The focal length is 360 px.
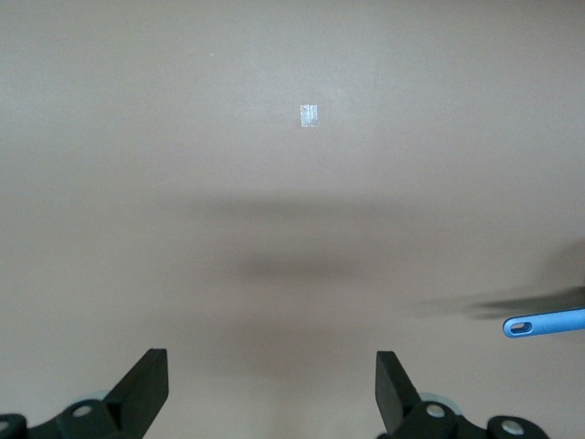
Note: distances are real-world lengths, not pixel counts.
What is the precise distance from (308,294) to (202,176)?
0.246 m

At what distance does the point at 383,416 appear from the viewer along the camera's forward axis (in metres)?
0.133

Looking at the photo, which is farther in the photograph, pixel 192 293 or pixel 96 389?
pixel 96 389

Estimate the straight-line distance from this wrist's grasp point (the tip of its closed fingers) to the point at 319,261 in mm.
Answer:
395

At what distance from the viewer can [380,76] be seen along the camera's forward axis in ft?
1.624

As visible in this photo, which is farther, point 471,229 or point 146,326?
point 146,326

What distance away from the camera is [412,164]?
0.521 meters

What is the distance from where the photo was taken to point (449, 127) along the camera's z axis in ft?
1.665

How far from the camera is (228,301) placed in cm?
57.6

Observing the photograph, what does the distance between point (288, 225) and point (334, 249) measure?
80 mm

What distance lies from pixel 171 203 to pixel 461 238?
17.65 inches

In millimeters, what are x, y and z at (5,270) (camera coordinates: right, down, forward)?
(-475, 76, 575)

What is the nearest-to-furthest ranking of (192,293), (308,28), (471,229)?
(308,28)
(471,229)
(192,293)

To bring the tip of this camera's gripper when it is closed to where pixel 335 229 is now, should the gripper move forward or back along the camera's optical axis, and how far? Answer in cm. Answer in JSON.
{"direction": "forward", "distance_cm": 38.1}

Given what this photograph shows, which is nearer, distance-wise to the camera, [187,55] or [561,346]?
[187,55]

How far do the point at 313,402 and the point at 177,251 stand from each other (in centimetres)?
34.8

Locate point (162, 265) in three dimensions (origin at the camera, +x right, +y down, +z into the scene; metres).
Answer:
(-0.213, 0.067, 0.566)

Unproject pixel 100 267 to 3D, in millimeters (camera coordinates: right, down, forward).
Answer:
(-316, 71, 569)

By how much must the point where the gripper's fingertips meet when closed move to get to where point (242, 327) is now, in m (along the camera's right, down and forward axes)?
(-0.077, 0.110, 0.421)

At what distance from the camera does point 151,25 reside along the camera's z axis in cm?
48.8

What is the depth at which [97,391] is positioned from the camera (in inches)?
24.44

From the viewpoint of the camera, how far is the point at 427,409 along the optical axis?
105 millimetres

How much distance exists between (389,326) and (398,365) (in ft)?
1.552

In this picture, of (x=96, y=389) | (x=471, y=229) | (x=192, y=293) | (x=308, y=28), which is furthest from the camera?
(x=96, y=389)

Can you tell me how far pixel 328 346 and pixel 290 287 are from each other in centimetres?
12.1

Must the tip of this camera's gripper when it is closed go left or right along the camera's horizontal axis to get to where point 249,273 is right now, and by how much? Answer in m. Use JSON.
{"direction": "left", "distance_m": 0.063}

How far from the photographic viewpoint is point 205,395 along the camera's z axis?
616 millimetres
